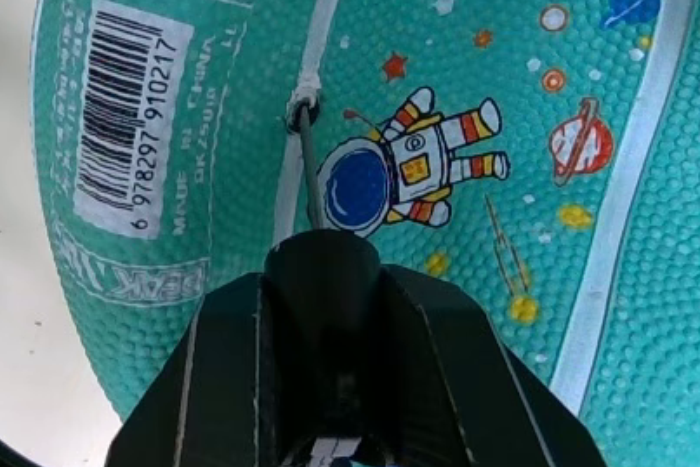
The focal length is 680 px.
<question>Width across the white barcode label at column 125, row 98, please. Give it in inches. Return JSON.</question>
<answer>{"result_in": 0.5}</answer>
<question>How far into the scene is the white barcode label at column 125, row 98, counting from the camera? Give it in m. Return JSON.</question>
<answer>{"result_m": 0.101}</answer>
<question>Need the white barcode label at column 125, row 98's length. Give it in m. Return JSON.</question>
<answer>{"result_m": 0.033}</answer>
